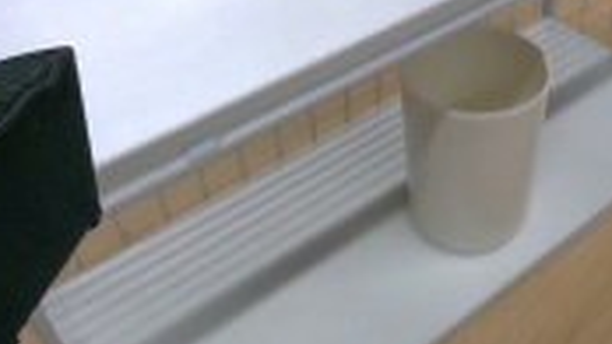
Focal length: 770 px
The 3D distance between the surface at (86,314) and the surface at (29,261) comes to 337 mm.
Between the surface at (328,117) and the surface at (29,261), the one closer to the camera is the surface at (29,261).
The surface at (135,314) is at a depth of 404 mm.
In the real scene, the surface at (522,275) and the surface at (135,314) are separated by 197 mm, point to point.
